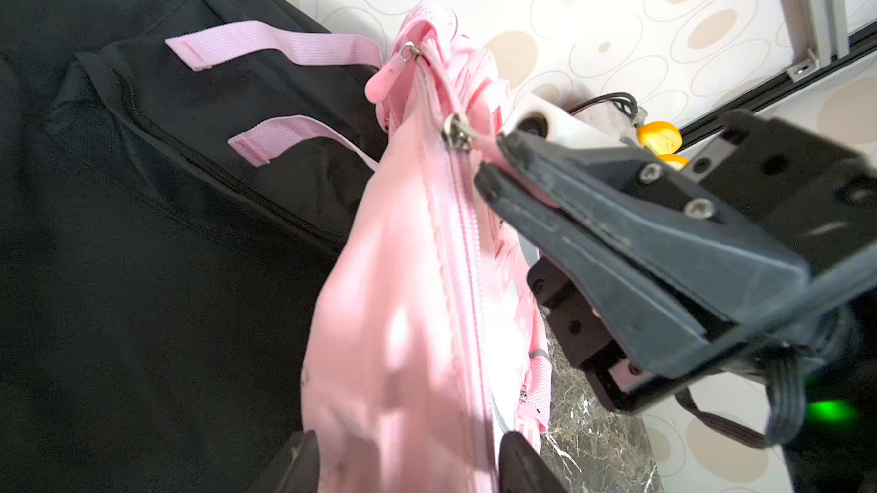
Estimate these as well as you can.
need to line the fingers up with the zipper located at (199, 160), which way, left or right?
Left, no doubt.
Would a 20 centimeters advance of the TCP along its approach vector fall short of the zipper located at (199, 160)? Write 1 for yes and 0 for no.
0
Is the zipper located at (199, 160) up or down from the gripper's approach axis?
You'd move up.
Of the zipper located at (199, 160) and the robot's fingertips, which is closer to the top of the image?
The zipper located at (199, 160) is closer to the top edge than the robot's fingertips.
